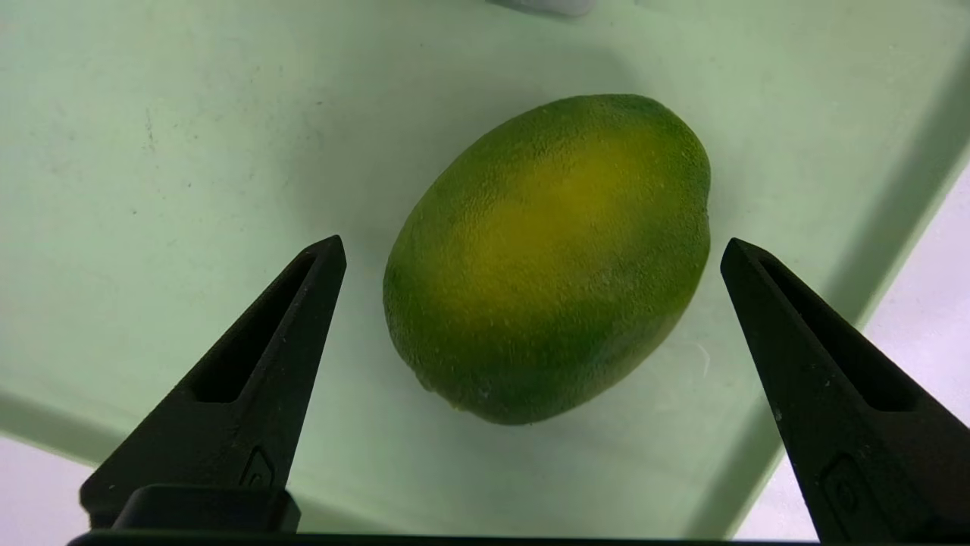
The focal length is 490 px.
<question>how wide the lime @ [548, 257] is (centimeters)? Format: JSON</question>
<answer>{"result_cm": 8}</answer>
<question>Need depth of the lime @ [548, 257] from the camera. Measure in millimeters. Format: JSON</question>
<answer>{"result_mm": 93}</answer>
